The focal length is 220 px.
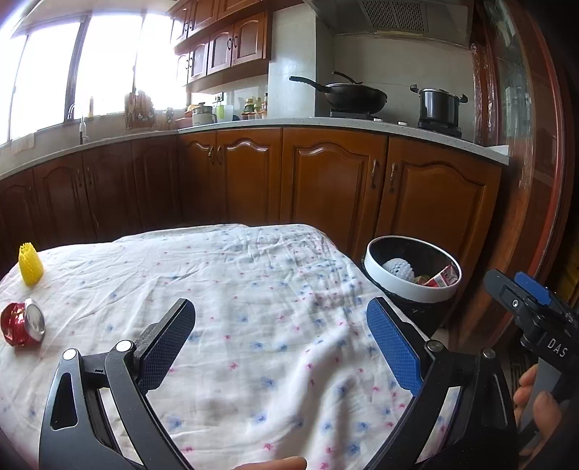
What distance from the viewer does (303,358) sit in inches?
8.36

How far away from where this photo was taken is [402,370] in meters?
0.066

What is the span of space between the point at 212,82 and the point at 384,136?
5.577 ft

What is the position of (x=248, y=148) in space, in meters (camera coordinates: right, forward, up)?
(-0.153, 1.051, 0.445)

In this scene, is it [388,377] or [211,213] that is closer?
[388,377]

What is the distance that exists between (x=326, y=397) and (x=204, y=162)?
1365 millimetres

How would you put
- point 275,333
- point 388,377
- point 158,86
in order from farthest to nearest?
point 158,86 → point 275,333 → point 388,377

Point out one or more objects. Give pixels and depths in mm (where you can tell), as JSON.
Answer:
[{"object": "crushed red can", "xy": [22, 324]}, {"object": "white flowered cloth", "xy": [253, 289], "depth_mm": 324}, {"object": "pot", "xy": [440, 105], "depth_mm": 638}, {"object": "yellow foam net", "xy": [31, 259]}, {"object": "wok", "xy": [347, 96], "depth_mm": 835}]

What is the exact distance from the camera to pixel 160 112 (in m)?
1.469

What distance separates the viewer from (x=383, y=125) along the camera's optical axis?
0.641m

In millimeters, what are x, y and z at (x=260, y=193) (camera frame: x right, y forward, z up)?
(-90, 1101, 222)

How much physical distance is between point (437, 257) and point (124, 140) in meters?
1.618

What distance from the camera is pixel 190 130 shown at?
126.9 cm

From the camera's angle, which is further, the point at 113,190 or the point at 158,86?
the point at 158,86

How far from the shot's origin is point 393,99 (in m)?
1.008

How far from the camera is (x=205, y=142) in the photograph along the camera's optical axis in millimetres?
1220

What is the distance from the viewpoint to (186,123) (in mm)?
1587

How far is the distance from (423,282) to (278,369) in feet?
1.188
